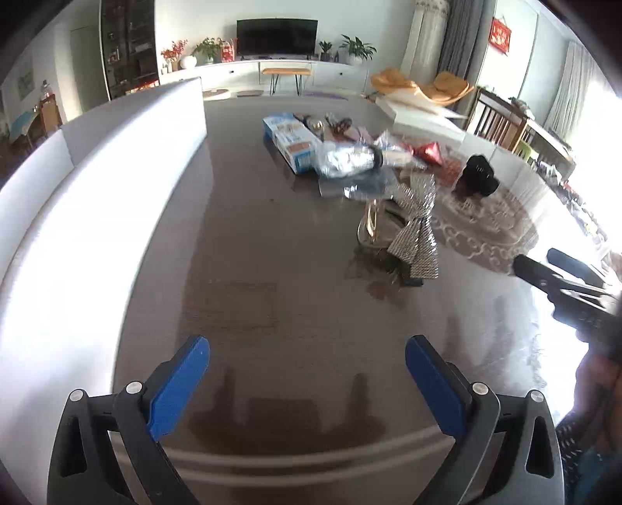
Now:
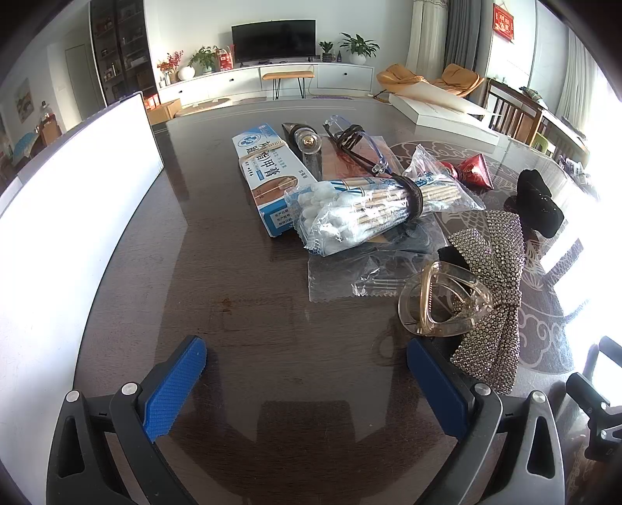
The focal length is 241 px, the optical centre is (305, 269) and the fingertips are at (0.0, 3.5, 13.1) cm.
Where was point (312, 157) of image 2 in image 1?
[317, 136]
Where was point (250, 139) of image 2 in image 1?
[277, 120]
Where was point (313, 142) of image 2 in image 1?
[319, 127]
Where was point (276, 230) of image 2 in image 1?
[300, 169]
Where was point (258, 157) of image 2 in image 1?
[285, 131]
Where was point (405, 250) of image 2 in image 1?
[373, 182]
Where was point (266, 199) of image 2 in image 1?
[294, 150]
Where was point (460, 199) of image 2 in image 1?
[409, 163]
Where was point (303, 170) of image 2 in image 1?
[316, 139]
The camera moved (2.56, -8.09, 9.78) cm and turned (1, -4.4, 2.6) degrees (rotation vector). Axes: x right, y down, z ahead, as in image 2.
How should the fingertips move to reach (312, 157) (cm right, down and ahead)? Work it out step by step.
Same point in image 1: (317, 136)
Lens distortion: large, but it mostly cancels out here
With the camera's turn undone = (317, 136) rotated by (-1, 4.4, -2.6) degrees = (330, 140)
Parallax in x = 330 - 312 = 18 px
Pixels from centre = 330 - 305 = 25 px
Depth = (focal length * move right - pixels from centre * move ahead) / parallax = (241 * 2.56 - 25 * 9.78) / 18 = (616.96 - 244.5) / 18 = 372.46 / 18 = 20.7 cm
Right of the camera ~ 0.6 cm
Down from the camera ~ -10.5 cm
From the fingertips = (right, down, depth) - fingertips = (0.6, -10.5, 20.7) - (0.0, 3.5, 13.1) = (0.6, -14.0, 7.6) cm
Between the fingers? no
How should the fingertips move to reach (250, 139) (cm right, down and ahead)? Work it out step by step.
Same point in image 1: (277, 120)
Lens distortion: large, but it mostly cancels out here
With the camera's turn undone = (277, 120) rotated by (-1, 4.4, -2.6) degrees = (289, 128)
Parallax in x = 289 - 250 = 39 px
Pixels from centre = 289 - 305 = -16 px
Depth = (focal length * move right - pixels from centre * move ahead) / parallax = (241 * 2.56 - (-16) * 9.78) / 39 = (616.96 - (-156.48)) / 39 = 773.44 / 39 = 19.8 cm
Right of the camera ~ -5.2 cm
Down from the camera ~ -12.2 cm
From the fingertips = (right, down, depth) - fingertips = (-5.2, -12.2, 19.8) - (0.0, 3.5, 13.1) = (-5.2, -15.7, 6.7) cm
Between the fingers? no
